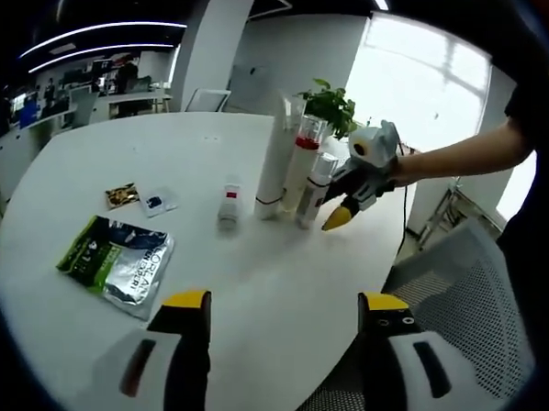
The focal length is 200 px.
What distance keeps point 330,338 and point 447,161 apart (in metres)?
0.346

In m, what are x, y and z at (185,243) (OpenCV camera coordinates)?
(-0.115, 0.049, 0.229)

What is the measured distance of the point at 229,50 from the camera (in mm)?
2225

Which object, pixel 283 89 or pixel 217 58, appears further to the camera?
pixel 283 89

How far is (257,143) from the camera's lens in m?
0.667

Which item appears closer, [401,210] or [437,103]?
[401,210]

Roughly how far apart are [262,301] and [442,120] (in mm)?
2541

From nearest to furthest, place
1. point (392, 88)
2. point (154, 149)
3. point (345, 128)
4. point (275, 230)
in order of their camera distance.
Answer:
1. point (275, 230)
2. point (154, 149)
3. point (345, 128)
4. point (392, 88)

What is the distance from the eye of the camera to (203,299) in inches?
3.72

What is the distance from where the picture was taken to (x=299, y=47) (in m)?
2.252

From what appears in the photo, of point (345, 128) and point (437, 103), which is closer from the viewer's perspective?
point (345, 128)

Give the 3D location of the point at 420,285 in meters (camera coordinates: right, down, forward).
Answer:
(0.213, 0.119, 0.208)

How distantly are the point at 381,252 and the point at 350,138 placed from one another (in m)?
0.208

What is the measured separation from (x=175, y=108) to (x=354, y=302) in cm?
317.9

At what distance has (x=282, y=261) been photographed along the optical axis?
0.246 metres

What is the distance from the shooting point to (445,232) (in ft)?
5.014

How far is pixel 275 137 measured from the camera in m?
0.234

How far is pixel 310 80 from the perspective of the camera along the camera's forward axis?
2355 mm

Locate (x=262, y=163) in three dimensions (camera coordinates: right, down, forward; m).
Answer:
(-0.034, -0.111, 0.510)

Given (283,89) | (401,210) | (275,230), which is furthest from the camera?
(283,89)

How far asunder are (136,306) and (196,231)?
0.135 m

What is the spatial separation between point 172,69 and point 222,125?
5.084 meters

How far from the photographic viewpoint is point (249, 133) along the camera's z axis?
0.766m
